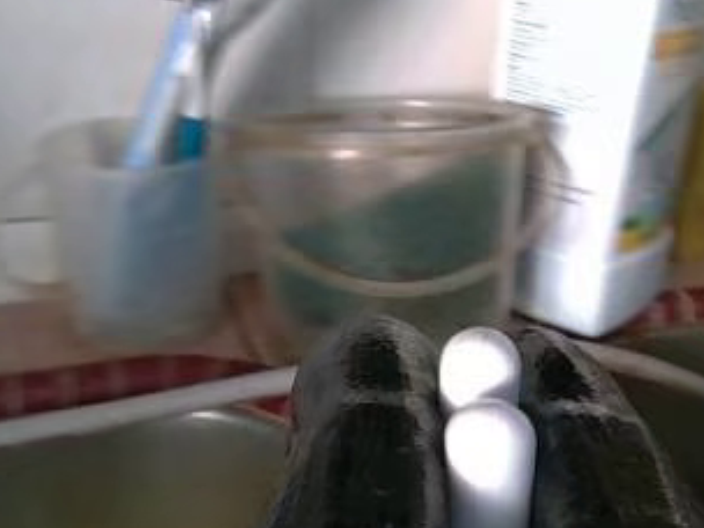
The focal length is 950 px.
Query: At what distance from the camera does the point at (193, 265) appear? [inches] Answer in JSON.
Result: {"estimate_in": 14.1}
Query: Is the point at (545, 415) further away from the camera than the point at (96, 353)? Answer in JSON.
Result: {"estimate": false}
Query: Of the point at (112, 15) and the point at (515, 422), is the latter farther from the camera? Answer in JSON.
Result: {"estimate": false}
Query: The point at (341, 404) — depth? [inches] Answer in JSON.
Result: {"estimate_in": 3.0}
